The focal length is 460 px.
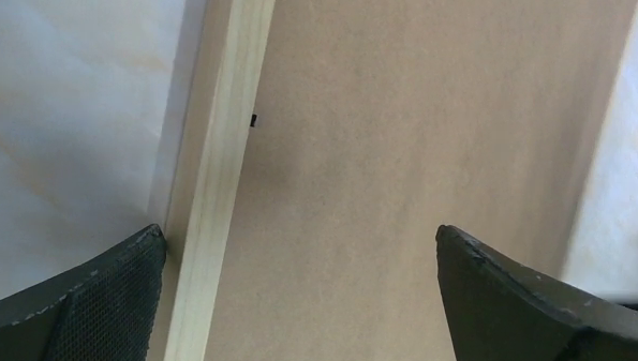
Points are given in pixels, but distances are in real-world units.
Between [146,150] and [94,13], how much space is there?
0.138 ft

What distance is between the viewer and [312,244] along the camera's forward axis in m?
0.198

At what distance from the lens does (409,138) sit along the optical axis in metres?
0.226

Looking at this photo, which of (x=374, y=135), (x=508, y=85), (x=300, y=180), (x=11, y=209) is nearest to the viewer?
(x=11, y=209)

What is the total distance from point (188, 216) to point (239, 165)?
0.024 metres

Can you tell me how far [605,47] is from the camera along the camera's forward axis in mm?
369

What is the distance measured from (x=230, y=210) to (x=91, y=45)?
6.5 centimetres

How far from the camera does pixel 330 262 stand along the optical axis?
0.208 m

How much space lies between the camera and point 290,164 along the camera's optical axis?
178 mm

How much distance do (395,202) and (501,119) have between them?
0.334 feet

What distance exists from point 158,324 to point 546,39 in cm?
28.4

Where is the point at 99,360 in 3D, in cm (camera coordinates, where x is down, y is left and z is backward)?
(3.8, 4.6, -9.6)

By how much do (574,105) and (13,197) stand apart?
1.203 ft

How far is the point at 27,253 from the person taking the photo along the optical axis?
127 millimetres

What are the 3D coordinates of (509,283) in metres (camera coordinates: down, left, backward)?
(0.022, -0.041, -0.100)

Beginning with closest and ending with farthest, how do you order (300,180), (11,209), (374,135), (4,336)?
(4,336) → (11,209) → (300,180) → (374,135)

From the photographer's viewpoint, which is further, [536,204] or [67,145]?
[536,204]

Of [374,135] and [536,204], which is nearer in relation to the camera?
[374,135]

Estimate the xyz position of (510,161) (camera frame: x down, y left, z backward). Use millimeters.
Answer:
(-13, -125, -305)

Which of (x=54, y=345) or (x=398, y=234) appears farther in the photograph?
(x=398, y=234)

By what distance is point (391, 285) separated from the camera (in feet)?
0.808

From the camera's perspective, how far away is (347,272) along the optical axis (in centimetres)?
21.9

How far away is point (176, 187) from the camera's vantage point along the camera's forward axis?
15.0cm
